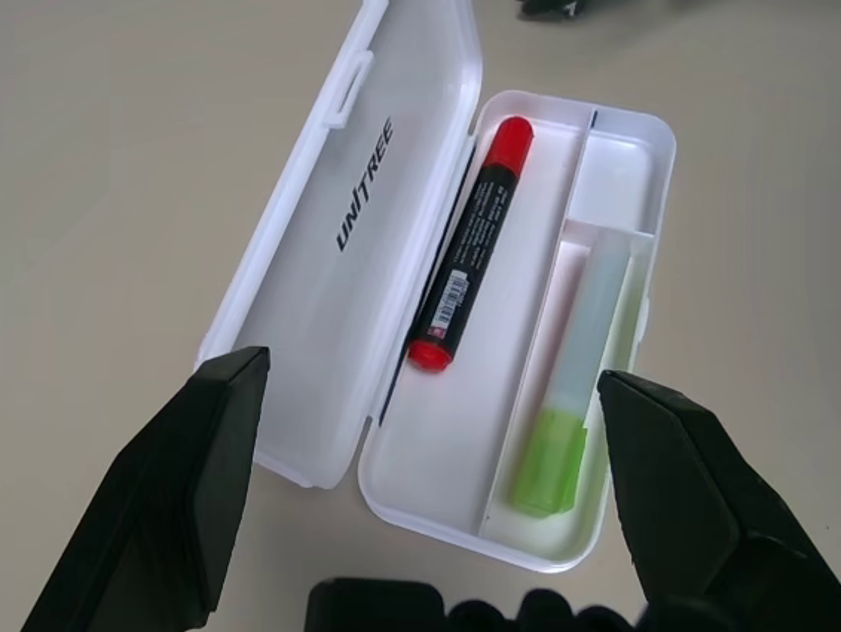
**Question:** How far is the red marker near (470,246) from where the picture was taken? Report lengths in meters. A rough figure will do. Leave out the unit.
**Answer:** 0.24

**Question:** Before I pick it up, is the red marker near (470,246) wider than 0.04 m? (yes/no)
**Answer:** no

